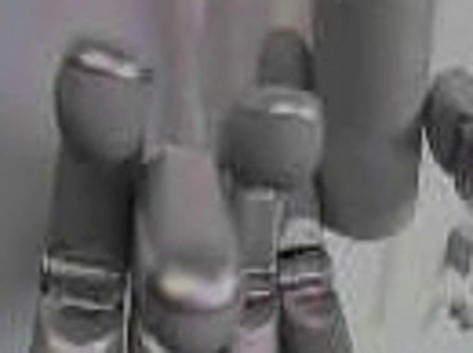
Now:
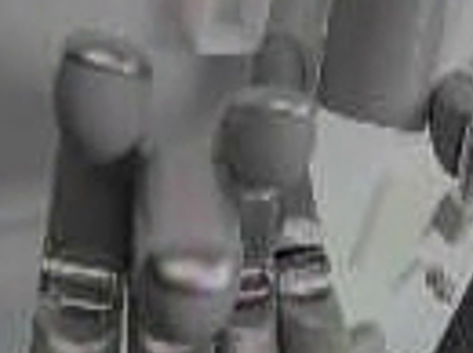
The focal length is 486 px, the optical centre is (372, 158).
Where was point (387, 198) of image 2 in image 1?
[396, 254]
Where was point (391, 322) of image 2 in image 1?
out of view
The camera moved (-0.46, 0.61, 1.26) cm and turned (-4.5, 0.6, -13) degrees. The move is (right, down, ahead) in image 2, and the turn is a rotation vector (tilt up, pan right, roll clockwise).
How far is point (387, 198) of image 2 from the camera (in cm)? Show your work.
Match in image 1: (396, 254)
Lens distortion: too large to triangulate
Estimated depth ≈ 23.4 cm
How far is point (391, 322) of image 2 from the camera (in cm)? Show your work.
Match in image 1: out of view, so can't triangulate
Estimated depth ≈ 32.8 cm
